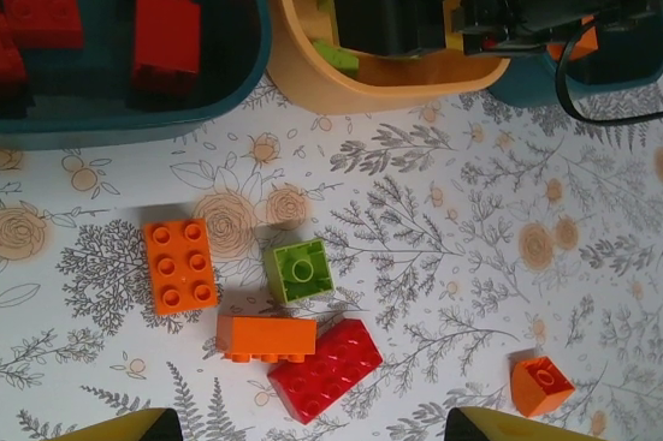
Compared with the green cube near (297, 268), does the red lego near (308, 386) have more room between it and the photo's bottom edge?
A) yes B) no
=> B
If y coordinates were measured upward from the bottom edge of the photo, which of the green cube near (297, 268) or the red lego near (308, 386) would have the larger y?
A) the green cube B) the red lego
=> A
